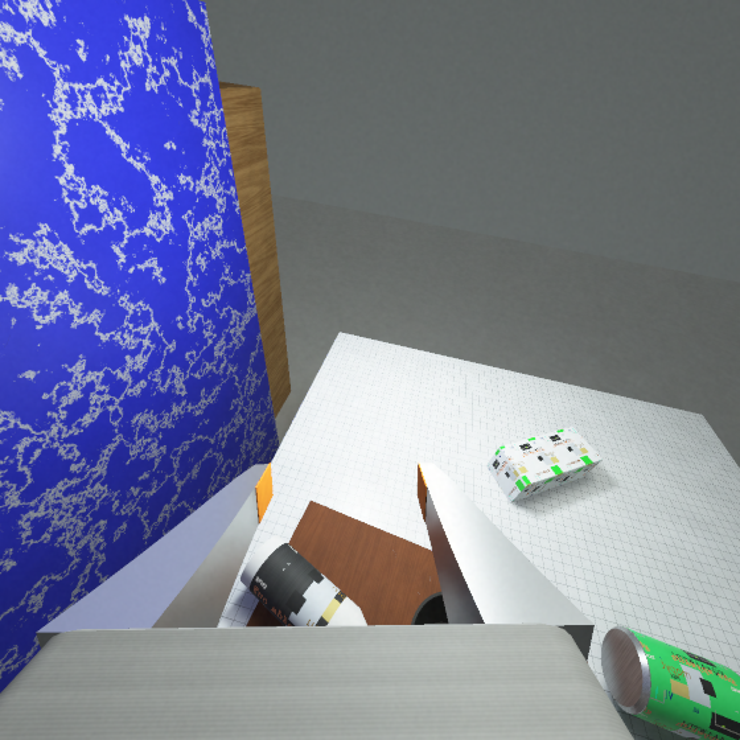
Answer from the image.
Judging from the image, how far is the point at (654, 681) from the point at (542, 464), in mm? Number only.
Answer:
242
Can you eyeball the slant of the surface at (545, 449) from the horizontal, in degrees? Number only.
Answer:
0
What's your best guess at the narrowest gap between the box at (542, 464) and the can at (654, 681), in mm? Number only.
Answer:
170
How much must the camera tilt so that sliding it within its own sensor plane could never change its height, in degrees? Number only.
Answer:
47
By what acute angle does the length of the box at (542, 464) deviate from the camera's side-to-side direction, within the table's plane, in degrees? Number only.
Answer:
19
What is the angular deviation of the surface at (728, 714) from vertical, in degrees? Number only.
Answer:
68
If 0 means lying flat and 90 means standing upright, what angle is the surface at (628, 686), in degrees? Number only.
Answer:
90
